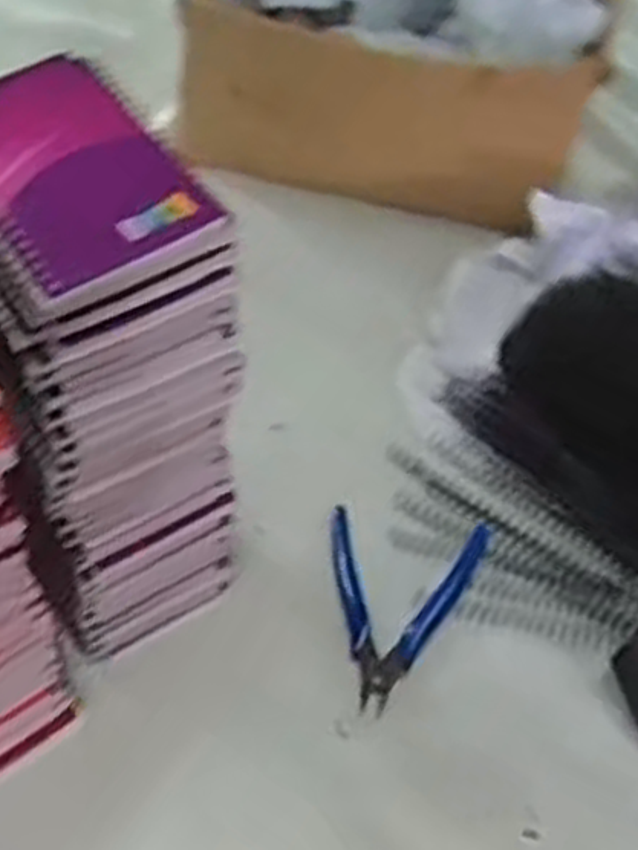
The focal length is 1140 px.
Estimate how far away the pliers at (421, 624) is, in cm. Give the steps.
Opposite edges: (484, 523), (360, 711)
Physical span across the view ≈ 12.9 cm
Apparent span = √((484 − 360)² + (711 − 523)²) = 225 px
Depth = focal length × physical span / apparent span = 1140 × 12.9 / 225 = 65.4 cm
